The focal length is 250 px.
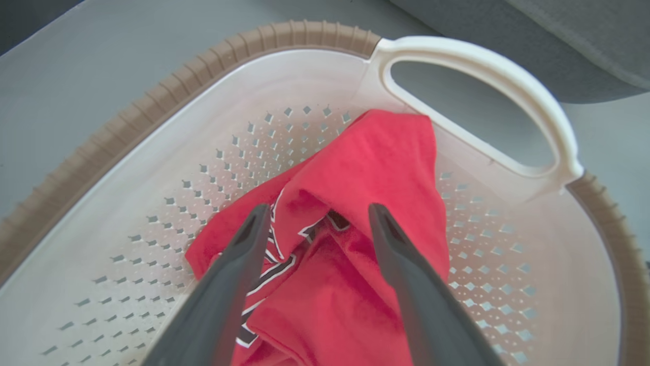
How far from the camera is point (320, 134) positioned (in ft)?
0.54

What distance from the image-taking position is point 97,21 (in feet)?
1.02

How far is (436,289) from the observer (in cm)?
6.5

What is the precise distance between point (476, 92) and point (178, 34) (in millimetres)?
398

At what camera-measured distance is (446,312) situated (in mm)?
59

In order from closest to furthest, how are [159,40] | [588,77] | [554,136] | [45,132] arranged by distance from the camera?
[554,136], [588,77], [45,132], [159,40]

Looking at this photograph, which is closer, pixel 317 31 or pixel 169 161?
pixel 317 31

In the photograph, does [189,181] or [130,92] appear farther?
[130,92]

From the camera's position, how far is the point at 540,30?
0.664ft

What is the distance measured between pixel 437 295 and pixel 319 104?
0.373 feet

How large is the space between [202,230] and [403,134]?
0.16m

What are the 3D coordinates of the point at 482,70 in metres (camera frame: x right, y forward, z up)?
(0.057, 0.087, 0.038)

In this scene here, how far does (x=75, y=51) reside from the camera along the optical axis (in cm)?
29.1

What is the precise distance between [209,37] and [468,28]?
0.31 m

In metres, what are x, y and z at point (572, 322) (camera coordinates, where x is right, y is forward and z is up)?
(0.116, 0.108, -0.068)

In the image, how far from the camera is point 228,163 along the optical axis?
16.9 cm

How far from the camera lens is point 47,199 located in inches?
3.56
